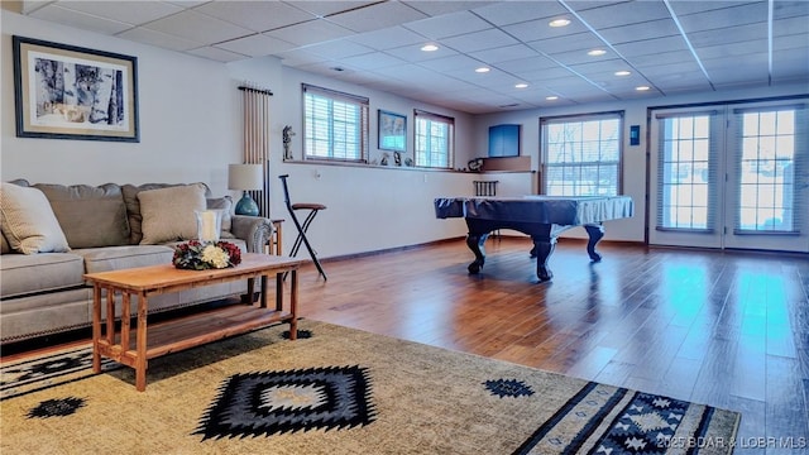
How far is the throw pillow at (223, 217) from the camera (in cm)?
420.7
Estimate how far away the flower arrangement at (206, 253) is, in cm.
260.2
